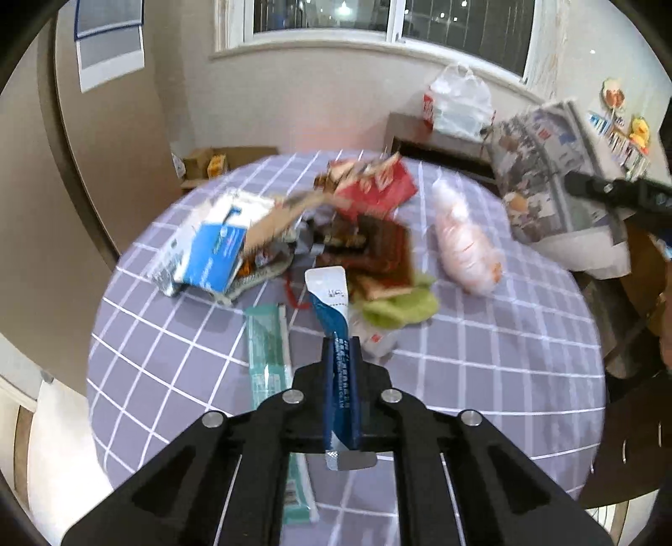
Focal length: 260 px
[INFO] point (434,335) observed depth: 19 cm
[INFO] pixel of the long teal packet: (269,357)
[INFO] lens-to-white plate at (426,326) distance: white plate not visible
[INFO] red packet (x, y): (378,185)
[INFO] point (221,204) z-depth: 21 cm
[INFO] pale pink-and-orange bag (x, y): (462,244)
[INFO] round desk (x, y): (483,378)
